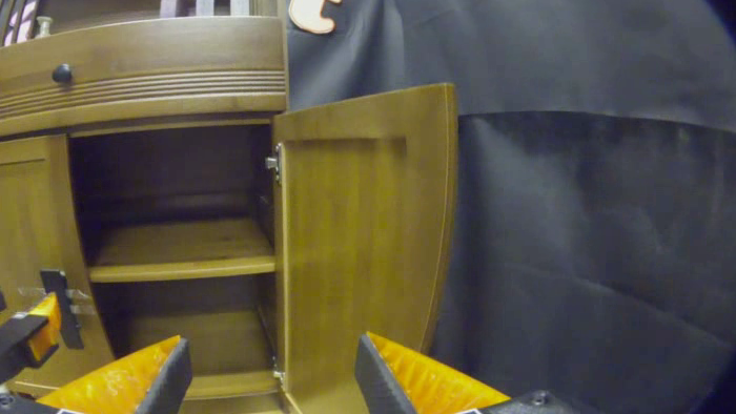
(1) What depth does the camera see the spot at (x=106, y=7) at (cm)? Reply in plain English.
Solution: The spot at (x=106, y=7) appears at a camera distance of 50 centimetres.
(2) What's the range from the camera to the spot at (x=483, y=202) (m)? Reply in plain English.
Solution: From the lens, the spot at (x=483, y=202) is about 0.93 metres away.
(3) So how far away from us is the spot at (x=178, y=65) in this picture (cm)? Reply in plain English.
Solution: The spot at (x=178, y=65) appears at a camera distance of 32 centimetres.
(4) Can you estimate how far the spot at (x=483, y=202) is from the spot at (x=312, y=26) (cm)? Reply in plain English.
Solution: The 3D distance between the spot at (x=312, y=26) and the spot at (x=483, y=202) comes to 80 centimetres.
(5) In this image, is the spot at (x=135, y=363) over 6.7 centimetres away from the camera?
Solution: Yes
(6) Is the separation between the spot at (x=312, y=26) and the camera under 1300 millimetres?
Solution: Yes
